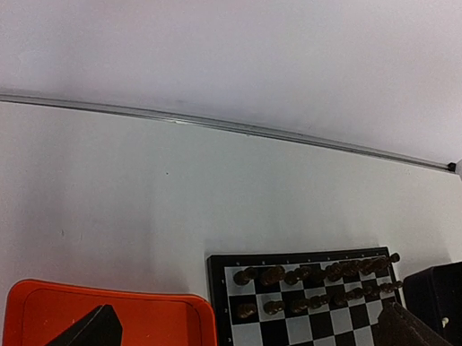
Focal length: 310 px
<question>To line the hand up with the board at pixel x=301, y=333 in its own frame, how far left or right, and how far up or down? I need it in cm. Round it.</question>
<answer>Right: 6 cm, down: 21 cm.</answer>
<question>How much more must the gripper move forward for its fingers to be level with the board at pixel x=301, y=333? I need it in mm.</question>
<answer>Roughly 140 mm.</answer>
